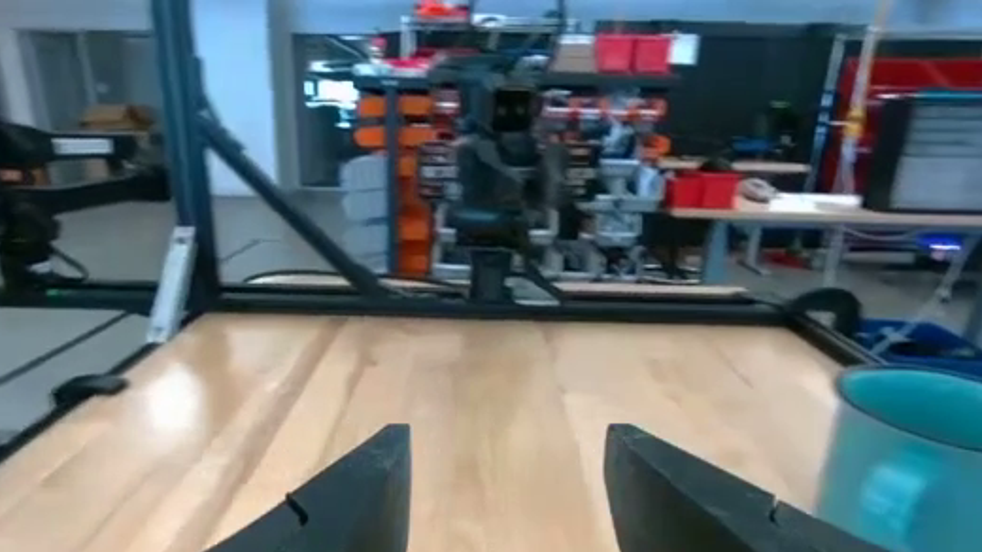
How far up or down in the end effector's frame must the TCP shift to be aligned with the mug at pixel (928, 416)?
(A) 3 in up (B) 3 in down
(B) 3 in down
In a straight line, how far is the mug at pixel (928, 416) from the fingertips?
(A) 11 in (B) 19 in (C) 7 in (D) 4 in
(A) 11 in
